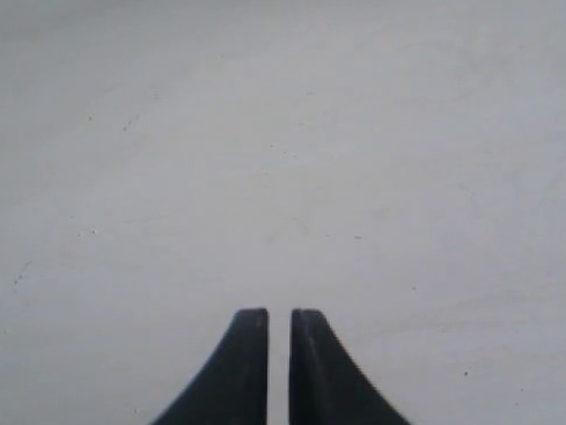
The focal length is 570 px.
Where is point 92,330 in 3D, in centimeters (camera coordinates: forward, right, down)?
(35.6, -11.9, 7.3)

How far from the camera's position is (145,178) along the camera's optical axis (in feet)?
1.108

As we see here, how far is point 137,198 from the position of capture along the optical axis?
34.0 centimetres

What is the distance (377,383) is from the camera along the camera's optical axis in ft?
1.061

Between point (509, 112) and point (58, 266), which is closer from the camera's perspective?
point (509, 112)

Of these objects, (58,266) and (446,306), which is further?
(58,266)

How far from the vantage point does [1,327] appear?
369mm

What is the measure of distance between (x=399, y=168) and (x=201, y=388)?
0.789 feet

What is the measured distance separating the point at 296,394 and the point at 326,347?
0.011 meters

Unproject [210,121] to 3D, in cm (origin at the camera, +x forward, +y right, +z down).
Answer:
(32.6, -4.2, -5.3)

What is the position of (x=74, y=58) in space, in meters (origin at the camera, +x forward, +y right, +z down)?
(0.339, -0.124, -0.092)

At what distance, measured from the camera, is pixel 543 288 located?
299 millimetres

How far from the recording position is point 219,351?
9.6 centimetres

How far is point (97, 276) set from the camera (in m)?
0.351

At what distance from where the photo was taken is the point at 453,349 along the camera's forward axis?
312mm

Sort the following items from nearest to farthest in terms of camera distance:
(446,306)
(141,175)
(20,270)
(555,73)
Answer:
(555,73)
(446,306)
(141,175)
(20,270)

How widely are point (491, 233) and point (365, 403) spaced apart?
24.1cm

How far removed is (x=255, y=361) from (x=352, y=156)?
0.752 ft

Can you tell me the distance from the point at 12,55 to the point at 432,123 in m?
0.253

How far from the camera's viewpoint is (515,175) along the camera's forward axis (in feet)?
0.972

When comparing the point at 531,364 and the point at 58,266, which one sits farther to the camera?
the point at 58,266

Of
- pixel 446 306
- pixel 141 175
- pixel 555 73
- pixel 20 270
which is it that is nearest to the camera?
pixel 555 73

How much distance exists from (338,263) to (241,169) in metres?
0.077
